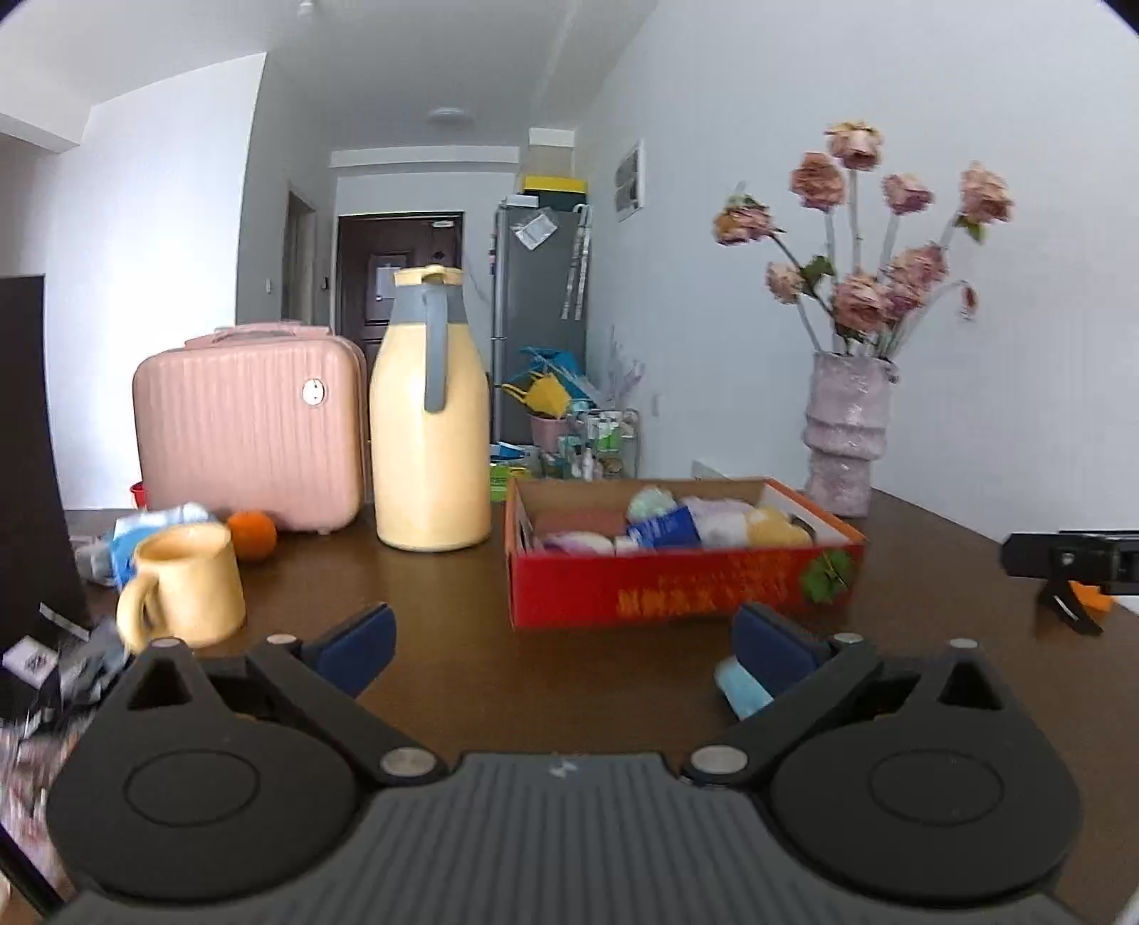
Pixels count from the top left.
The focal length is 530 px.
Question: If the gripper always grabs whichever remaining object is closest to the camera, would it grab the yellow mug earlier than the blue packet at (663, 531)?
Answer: Yes

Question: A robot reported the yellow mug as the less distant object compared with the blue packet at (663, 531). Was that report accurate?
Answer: Yes

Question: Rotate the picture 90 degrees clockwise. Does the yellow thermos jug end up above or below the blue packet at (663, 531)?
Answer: Above

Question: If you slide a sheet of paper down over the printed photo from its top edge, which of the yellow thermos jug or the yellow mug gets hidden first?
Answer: The yellow thermos jug

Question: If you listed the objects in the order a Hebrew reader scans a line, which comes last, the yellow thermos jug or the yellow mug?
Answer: The yellow mug

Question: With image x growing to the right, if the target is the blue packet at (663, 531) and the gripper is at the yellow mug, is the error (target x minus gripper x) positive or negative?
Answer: Positive

